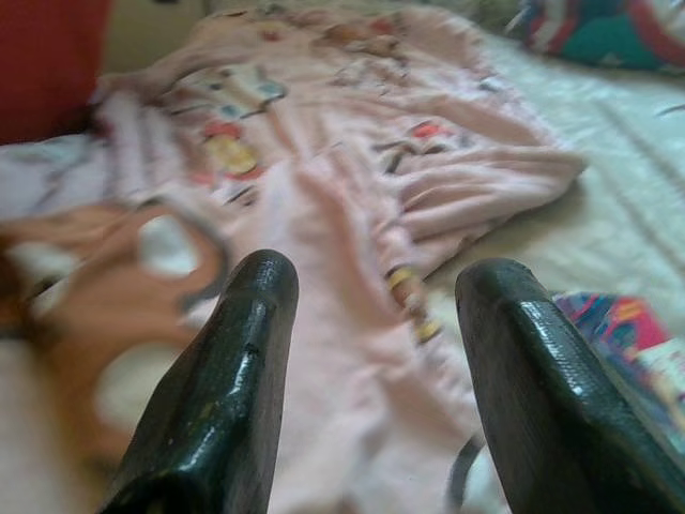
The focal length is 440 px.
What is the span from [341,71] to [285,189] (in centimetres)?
48.3

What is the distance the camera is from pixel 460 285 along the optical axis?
0.105 m

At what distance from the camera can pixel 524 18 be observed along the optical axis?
102.8 cm

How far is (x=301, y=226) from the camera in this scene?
354 millimetres

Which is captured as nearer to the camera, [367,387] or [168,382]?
[168,382]

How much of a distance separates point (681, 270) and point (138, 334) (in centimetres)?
55.0

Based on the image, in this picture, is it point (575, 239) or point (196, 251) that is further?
point (575, 239)

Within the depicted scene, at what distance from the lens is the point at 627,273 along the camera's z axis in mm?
462

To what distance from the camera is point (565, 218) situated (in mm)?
526

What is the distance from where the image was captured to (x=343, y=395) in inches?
10.88

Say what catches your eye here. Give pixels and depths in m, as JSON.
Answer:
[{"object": "pink cloth", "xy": [353, 214], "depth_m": 0.366}]

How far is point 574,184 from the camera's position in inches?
23.26

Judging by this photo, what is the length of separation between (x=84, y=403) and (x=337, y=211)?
0.229m

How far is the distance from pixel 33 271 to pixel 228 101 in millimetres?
462

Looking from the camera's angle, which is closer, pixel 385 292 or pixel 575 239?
pixel 385 292

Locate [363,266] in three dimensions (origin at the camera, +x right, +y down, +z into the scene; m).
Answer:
(0.014, 0.007, 0.345)

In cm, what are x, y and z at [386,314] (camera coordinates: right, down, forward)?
(3.2, 4.4, 33.3)

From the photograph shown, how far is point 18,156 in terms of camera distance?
1.213 ft
